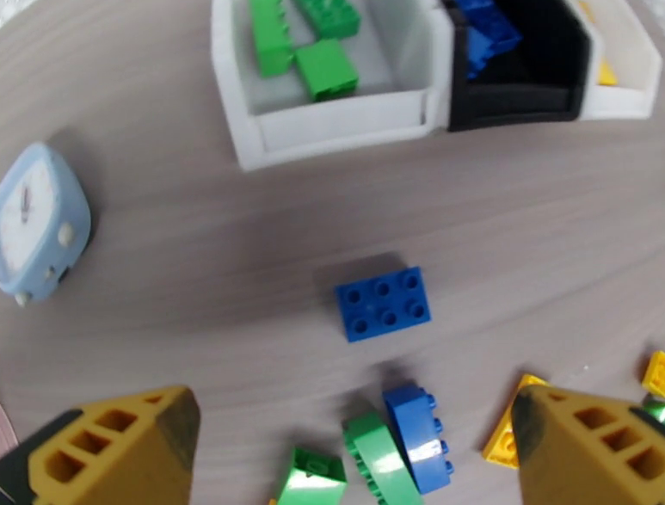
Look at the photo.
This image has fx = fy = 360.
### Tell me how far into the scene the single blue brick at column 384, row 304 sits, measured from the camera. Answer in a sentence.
Along the camera's viewing axis, the single blue brick at column 384, row 304 is 19 centimeters out.

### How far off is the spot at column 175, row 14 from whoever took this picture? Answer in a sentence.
The spot at column 175, row 14 has a depth from the camera of 23 centimeters.

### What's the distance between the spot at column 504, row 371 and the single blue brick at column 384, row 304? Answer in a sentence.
The segment joining the spot at column 504, row 371 and the single blue brick at column 384, row 304 has a length of 10 centimeters.

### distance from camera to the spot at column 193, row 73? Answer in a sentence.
Looking through the camera, the spot at column 193, row 73 is about 22 centimeters away.

